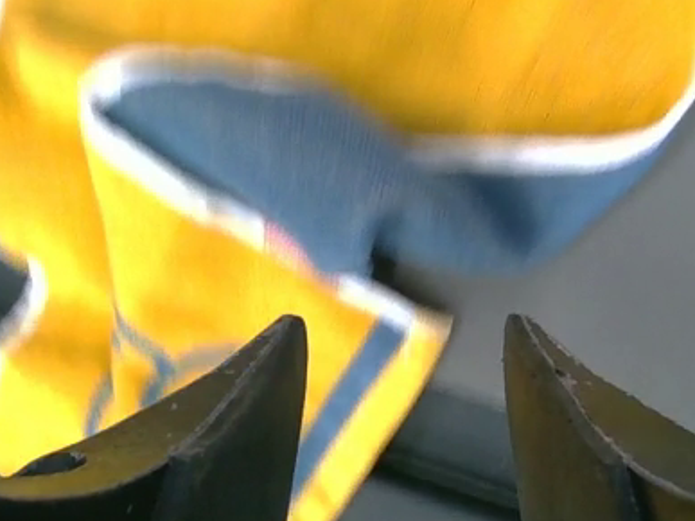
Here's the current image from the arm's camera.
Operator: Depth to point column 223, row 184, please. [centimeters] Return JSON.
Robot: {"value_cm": 21.5}
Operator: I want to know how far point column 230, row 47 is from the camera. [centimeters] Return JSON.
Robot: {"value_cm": 24.1}
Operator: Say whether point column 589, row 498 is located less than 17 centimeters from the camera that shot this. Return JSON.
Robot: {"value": true}
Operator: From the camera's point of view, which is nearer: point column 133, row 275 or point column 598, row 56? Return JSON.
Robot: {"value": "point column 598, row 56"}
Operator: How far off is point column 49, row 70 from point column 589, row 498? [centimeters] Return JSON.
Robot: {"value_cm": 22.7}
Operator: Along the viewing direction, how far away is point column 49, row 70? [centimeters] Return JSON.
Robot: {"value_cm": 24.3}
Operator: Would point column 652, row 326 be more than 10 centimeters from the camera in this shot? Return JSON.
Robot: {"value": true}
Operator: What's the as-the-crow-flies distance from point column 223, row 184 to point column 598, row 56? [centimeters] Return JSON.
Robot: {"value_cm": 11.8}
